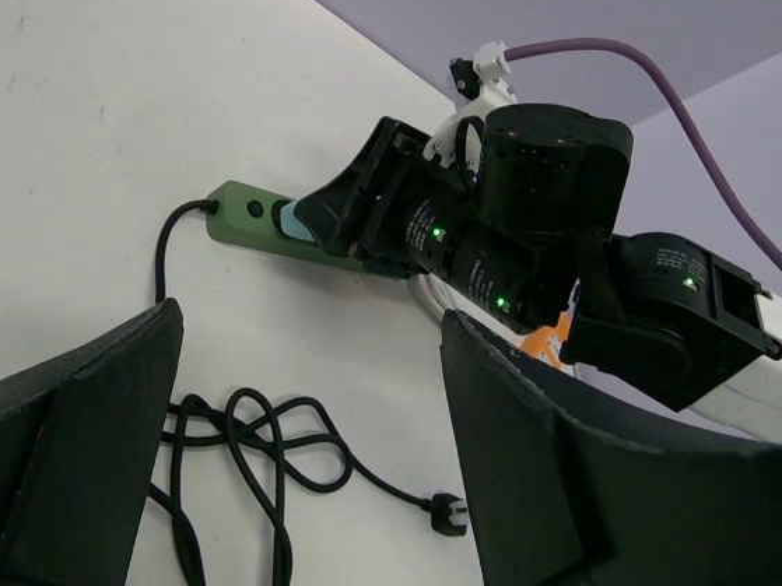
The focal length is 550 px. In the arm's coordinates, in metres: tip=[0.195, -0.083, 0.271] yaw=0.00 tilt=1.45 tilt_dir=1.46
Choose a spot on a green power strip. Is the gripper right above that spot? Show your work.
Green power strip: at (242, 221)
Where the gripper would land: (18, 446)
Gap right in the picture ≈ 0.112 m
Gap up in the picture ≈ 0.192 m
Picture right, in the arm's axes = (cos(yaw), sin(yaw)) = (cos(0.00), sin(0.00)) = (1.000, 0.000)
Picture up, in the arm's axes = (-sin(yaw), cos(yaw)) = (0.000, 1.000)
Move = gap right * picture right + gap up * picture up = 0.112 * (1.000, 0.000) + 0.192 * (0.000, 1.000) = (0.112, 0.192) m
New position = tip + move = (0.195, -0.083) + (0.112, 0.192) = (0.307, 0.109) m
Distance to move = sqrt(0.112^2 + 0.192^2) = 0.222 m
Lined up (within 0.02 m)? 0.222 >= 0.02, so no
